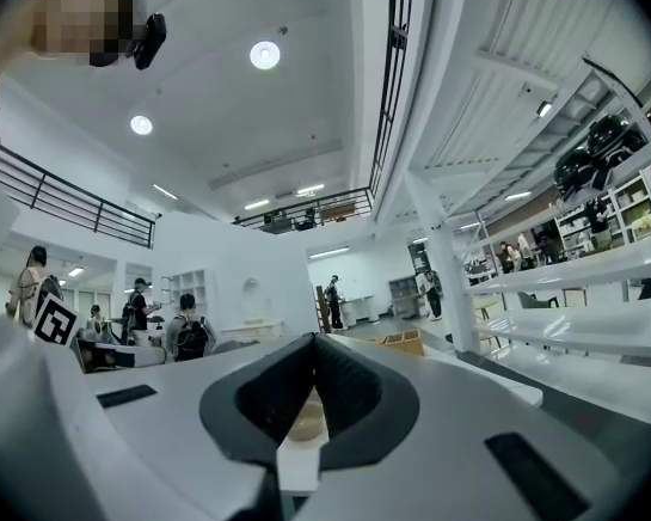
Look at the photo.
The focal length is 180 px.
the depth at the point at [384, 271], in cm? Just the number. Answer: 497.6
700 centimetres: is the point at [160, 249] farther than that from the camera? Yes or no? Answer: no
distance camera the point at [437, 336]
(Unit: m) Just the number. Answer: 2.602
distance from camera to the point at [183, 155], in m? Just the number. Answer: 3.856
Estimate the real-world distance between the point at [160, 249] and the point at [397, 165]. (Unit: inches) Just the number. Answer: 199.6
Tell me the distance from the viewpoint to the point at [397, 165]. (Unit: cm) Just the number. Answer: 230.3
